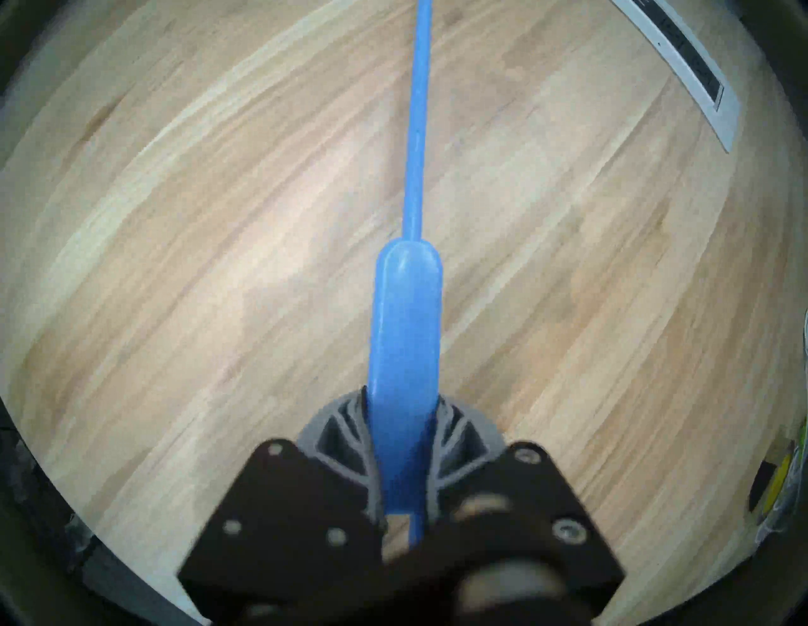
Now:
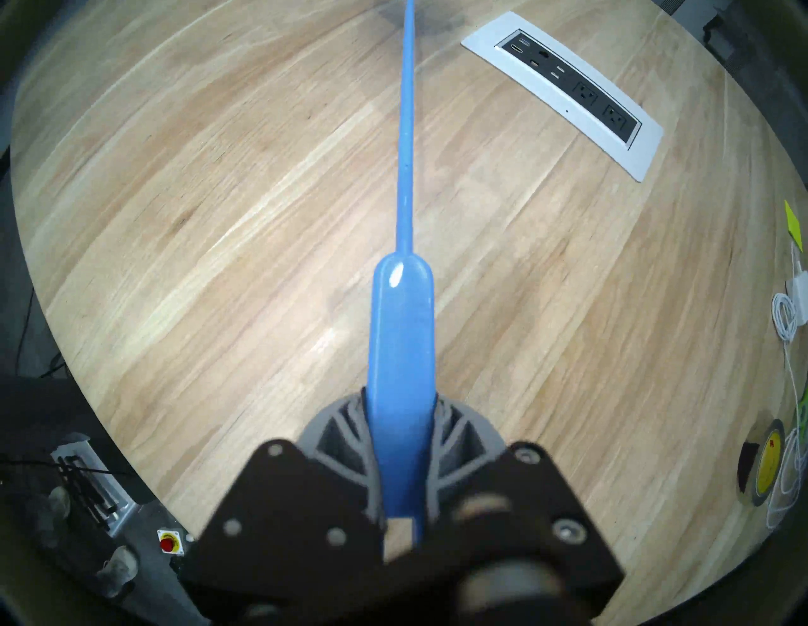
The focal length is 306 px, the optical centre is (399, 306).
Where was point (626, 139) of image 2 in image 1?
[714, 97]
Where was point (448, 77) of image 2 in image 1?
out of view
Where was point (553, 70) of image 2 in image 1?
out of view
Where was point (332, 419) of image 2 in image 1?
on the gripper
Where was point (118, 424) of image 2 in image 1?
[28, 428]
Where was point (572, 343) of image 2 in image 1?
[654, 349]
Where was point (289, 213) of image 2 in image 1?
[262, 103]
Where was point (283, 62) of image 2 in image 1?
out of view
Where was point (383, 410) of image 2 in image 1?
moved
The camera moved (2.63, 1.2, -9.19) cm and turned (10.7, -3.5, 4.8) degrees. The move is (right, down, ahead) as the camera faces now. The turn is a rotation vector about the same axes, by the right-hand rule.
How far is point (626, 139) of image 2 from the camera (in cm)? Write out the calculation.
Match in image 1: (714, 97)
Lens distortion: too large to triangulate
Depth ≈ 29.5 cm
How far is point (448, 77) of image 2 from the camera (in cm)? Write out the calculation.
Match in image 1: out of view, so can't triangulate
Depth ≈ 28.3 cm
